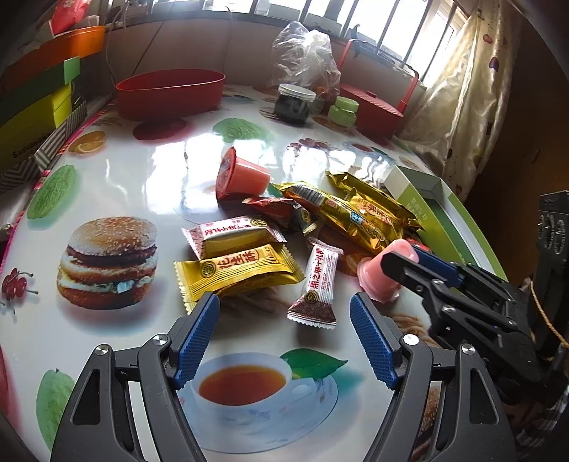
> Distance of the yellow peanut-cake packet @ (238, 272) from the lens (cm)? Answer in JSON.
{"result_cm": 13.2}
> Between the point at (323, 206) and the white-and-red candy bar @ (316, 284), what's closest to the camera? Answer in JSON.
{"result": "white-and-red candy bar @ (316, 284)"}
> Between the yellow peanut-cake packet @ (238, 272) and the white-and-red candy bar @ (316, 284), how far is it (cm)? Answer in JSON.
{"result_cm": 5.2}
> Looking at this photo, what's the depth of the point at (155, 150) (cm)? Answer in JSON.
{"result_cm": 21.6}
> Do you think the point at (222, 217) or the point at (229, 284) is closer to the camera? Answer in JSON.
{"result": "point at (229, 284)"}
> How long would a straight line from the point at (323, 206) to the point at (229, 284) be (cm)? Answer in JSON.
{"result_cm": 10.8}
